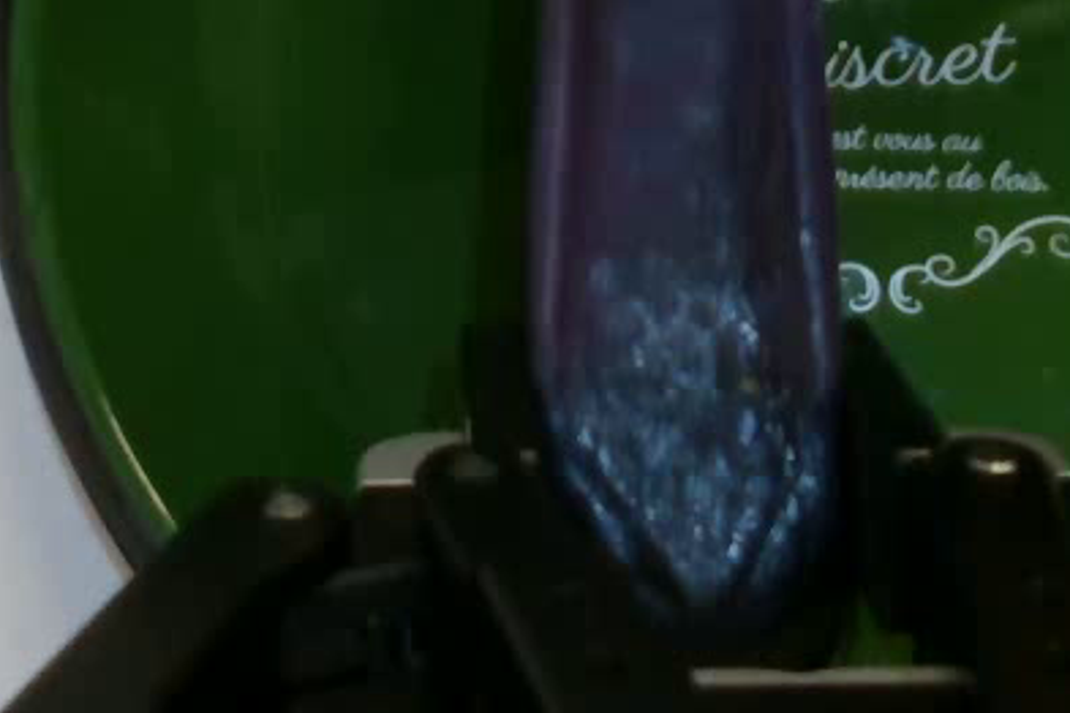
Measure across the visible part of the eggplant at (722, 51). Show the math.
Actual size ≈ 3.0 cm
Endpoints: (543, 51), (820, 51)
Size in the image = 820 − 543 = 277 px
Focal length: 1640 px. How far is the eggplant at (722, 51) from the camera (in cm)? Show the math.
Depth = focal length × actual size ÷ size in the image = 1640 × 3.0 ÷ 277 = 17.8 cm
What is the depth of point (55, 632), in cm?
21.8
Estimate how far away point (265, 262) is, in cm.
22.2
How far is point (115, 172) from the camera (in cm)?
21.2
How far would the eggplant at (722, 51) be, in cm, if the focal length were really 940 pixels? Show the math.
Depth = focal length × actual size ÷ size in the image = 940 × 3.0 ÷ 277 = 10.2 cm
